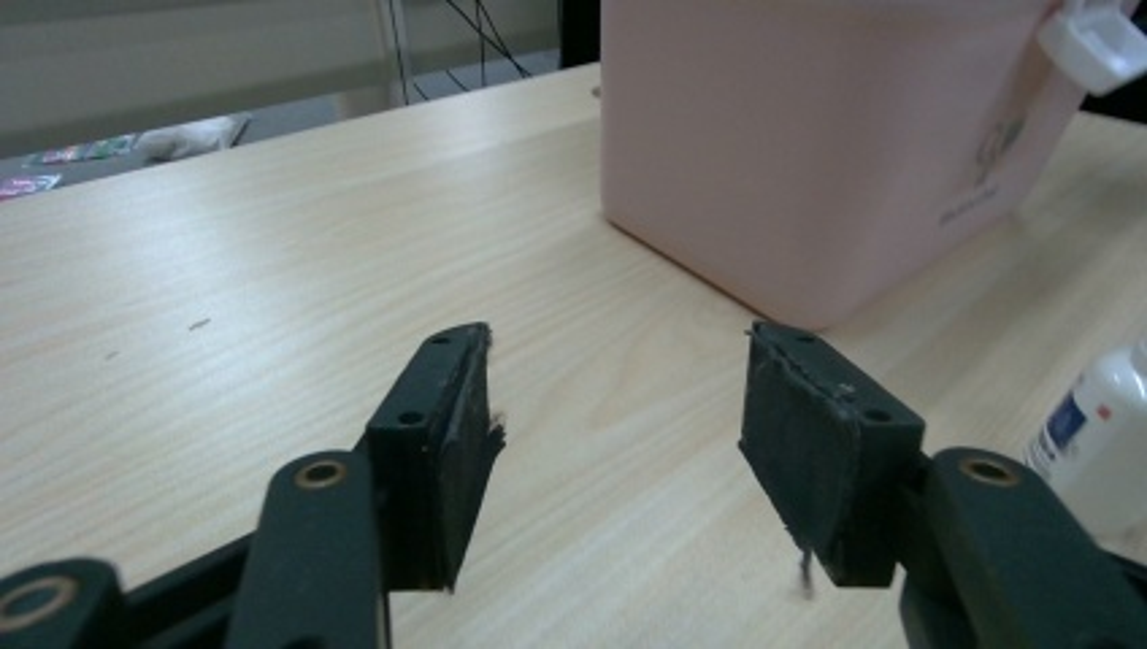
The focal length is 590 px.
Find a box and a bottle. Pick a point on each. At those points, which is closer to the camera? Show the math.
Box: pixel (799, 133), depth: about 21.0 cm
Bottle: pixel (1096, 434), depth: about 16.4 cm
Compare the depths: 16.4 < 21.0
Closer to the camera: bottle
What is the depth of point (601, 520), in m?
0.180
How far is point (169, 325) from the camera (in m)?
0.255
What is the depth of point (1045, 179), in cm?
38.7
